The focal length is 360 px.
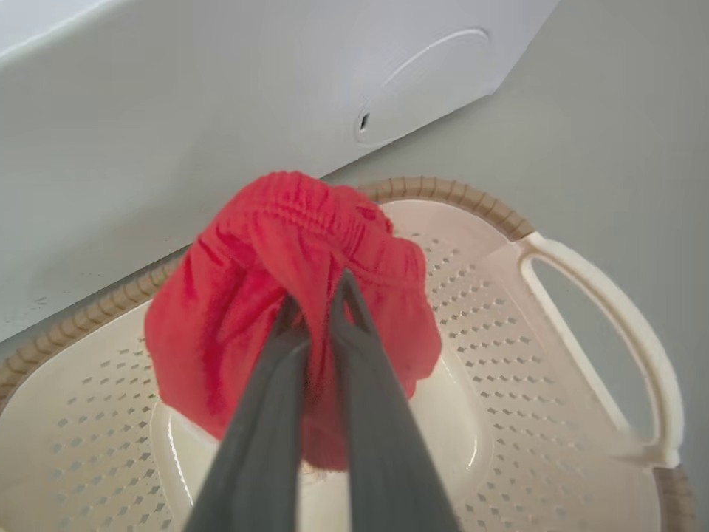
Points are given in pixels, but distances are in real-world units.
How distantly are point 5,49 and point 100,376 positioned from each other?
7.03 inches

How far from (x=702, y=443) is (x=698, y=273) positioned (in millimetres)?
150

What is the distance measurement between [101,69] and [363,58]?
132mm

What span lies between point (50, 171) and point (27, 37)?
68 millimetres

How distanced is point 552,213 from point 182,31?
13.56 inches

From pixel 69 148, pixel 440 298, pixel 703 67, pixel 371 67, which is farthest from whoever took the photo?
pixel 703 67

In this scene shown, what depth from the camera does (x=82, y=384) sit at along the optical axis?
0.666ft

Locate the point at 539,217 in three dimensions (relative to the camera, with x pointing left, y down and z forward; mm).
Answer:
(-177, -46, 359)

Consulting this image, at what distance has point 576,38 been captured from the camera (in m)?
0.409

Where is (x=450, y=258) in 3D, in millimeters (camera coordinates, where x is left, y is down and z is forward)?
(-63, -4, 247)

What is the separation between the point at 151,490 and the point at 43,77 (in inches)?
10.59

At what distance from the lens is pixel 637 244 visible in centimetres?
35.6

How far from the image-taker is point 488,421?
0.300 m

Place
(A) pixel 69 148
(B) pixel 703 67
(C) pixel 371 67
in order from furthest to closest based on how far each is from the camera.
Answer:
(B) pixel 703 67 > (C) pixel 371 67 > (A) pixel 69 148

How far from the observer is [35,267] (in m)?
0.225

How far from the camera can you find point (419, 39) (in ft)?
0.692

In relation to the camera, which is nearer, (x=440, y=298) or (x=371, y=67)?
(x=371, y=67)

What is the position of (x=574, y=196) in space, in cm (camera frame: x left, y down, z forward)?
(-21.5, -6.8, 36.6)

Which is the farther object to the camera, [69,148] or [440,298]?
[440,298]

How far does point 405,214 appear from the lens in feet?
0.699

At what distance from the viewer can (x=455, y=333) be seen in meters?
0.301

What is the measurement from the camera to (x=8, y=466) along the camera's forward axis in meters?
0.163
